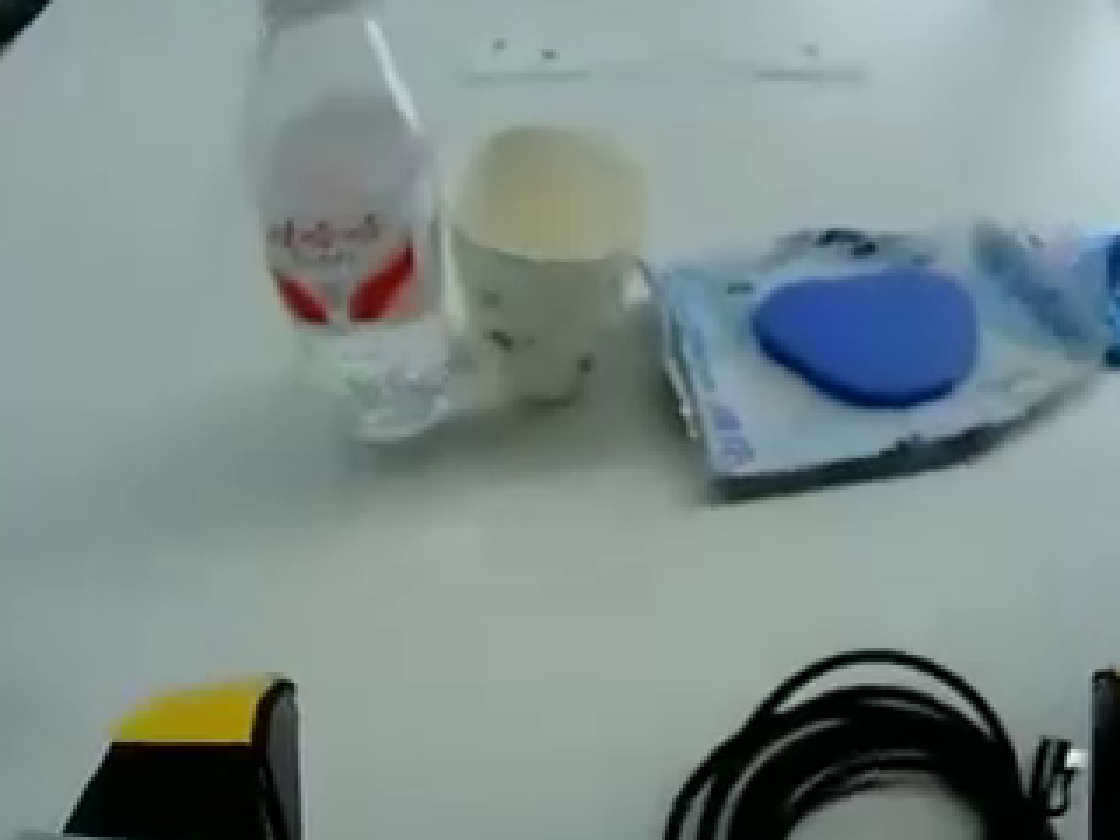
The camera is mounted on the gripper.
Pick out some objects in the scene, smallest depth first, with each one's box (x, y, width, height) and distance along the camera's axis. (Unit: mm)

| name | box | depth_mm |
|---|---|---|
| paper cup | [452, 126, 192, 276] | 246 |
| blue wet wipes pack | [648, 220, 462, 277] | 297 |

